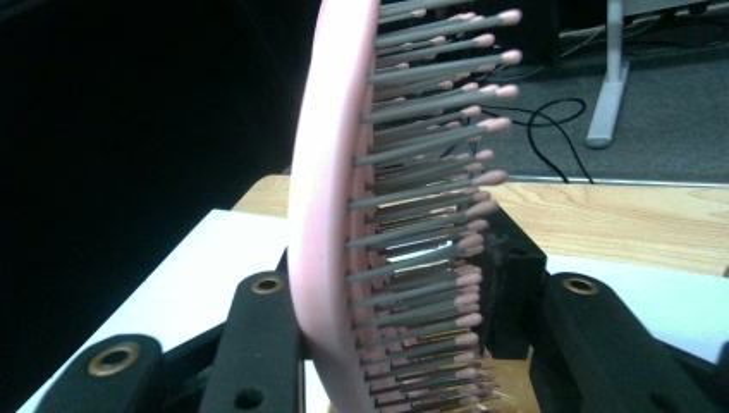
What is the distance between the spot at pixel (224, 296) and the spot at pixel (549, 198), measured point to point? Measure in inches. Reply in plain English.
The actual distance between the spot at pixel (224, 296) and the spot at pixel (549, 198) is close to 12.6 inches.
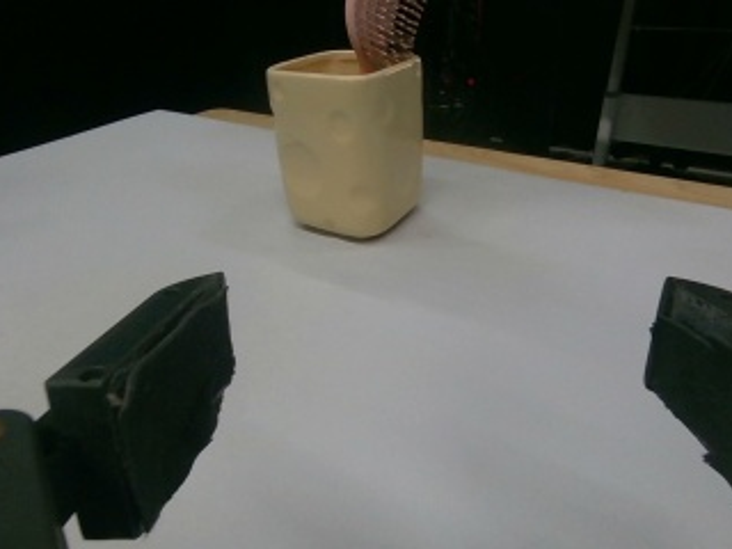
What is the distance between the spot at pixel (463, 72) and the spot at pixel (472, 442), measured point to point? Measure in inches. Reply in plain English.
The actual distance between the spot at pixel (463, 72) and the spot at pixel (472, 442) is close to 75.4 inches.
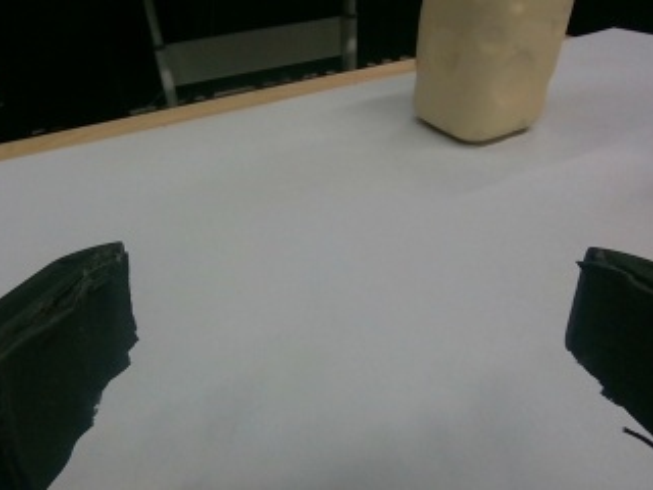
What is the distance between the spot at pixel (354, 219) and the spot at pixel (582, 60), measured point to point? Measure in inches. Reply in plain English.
The actual distance between the spot at pixel (354, 219) and the spot at pixel (582, 60) is close to 15.5 inches.
